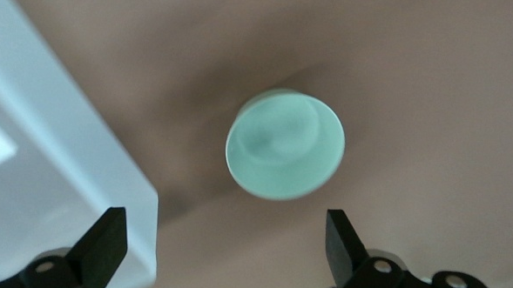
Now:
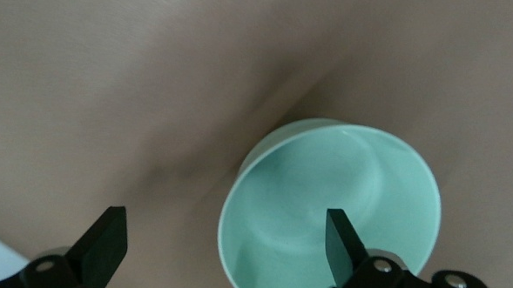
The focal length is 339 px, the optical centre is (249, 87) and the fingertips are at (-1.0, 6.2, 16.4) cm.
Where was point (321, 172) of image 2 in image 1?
[285, 122]
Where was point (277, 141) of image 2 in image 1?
[263, 99]
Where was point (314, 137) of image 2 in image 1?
[285, 99]
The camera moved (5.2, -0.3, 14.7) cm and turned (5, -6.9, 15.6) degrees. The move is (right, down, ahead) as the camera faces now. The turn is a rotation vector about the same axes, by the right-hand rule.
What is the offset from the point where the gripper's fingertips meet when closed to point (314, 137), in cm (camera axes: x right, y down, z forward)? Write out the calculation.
Same point in image 1: (285, 99)
Lens distortion: small
Without the rotation = (285, 99) rotated by (-5, 6.9, -15.6) degrees = (333, 113)
Disparity in y = 113 - 137 = -24 px
Pixels from centre = 113 - 87 = 26 px
Depth = (focal length * move down - pixels from centre * move ahead) / disparity = (339 * (-0.3) - 26 * 14.7) / (-24) = (-101.7 - 382.2) / (-24) = -483.9 / (-24) = 20.2 cm
Right of the camera = (x - centre x) * depth / focal length = (314 - 249) * 20.2 / 339 = 3.9 cm
Down from the camera = (y - centre y) * depth / focal length = (137 - 87) * 20.2 / 339 = 3.0 cm
From the fingertips = (right, down, depth) - fingertips = (3.9, 3.0, 20.2) - (-1.0, 6.2, 16.4) = (4.9, -3.2, 3.8) cm
Would the fingertips close on that exact spot? no
